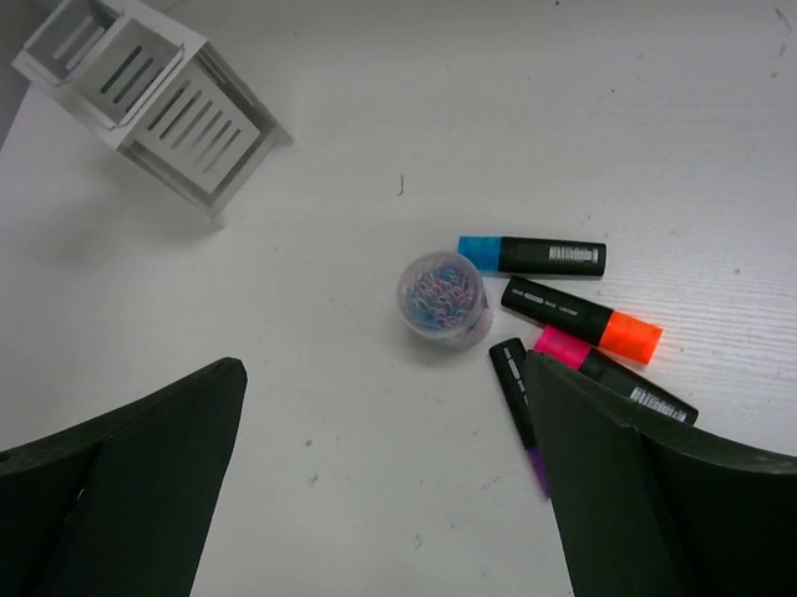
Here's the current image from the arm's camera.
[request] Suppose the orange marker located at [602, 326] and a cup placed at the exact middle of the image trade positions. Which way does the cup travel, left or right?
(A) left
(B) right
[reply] (B) right
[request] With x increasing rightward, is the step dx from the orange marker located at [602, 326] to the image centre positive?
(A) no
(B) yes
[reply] (A) no
